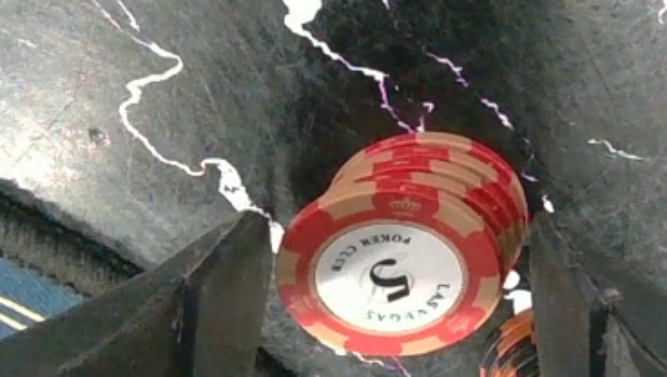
<question>Next: pixel (196, 17) or pixel (303, 193), which is closer to the camera?</question>
<answer>pixel (196, 17)</answer>
<question>What is the depth value of pixel (386, 316) (centimeters)?</question>
<answer>13.9</answer>
<question>Measure pixel (367, 55) to pixel (385, 202), straight line. Use centimeters.</question>
<answer>2.6</answer>
<question>Measure the straight-line distance from pixel (386, 316) to pixel (303, 193). Use centimeters.</question>
<answer>3.1</answer>
